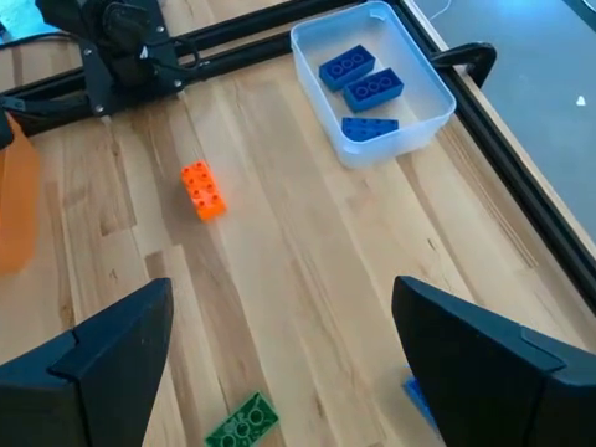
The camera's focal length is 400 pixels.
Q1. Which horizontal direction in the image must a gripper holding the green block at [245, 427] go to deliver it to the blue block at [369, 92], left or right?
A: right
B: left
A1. A

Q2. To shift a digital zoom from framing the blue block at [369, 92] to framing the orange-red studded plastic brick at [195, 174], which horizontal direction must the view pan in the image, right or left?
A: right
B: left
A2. B

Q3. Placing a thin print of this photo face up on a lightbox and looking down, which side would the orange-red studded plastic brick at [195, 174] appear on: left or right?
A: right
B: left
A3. B

